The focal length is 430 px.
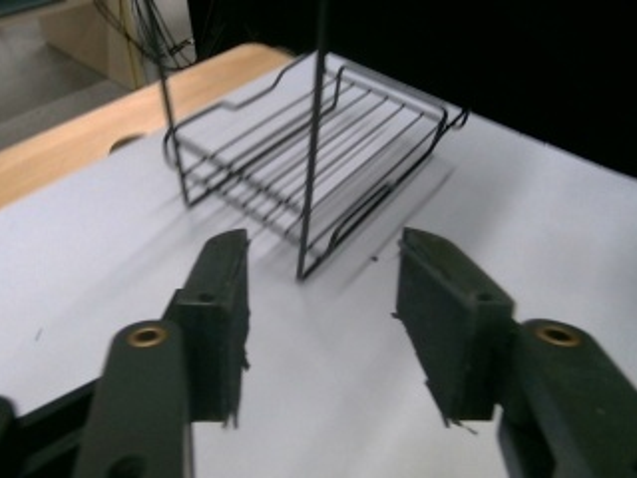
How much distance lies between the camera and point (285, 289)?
0.914 feet

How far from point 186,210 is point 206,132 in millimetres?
101

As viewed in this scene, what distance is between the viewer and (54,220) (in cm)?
29.3

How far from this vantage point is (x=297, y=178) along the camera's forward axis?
356 mm

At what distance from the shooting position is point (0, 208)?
0.316 m

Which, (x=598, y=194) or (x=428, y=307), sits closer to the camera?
(x=428, y=307)

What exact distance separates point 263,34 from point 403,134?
991mm

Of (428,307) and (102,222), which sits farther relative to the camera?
(102,222)

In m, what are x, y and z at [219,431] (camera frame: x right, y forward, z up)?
(-0.050, 0.214, -0.097)

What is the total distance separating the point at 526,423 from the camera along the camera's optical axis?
0.071m

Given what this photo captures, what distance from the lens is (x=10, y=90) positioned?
1436mm

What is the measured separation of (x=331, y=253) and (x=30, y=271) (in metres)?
0.199

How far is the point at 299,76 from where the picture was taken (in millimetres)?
471

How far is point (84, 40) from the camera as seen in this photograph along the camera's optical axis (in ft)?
4.979

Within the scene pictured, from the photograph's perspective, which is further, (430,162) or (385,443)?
(430,162)

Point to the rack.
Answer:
(305,150)

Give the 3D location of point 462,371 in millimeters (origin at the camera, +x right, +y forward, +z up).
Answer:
(25, 78, -23)
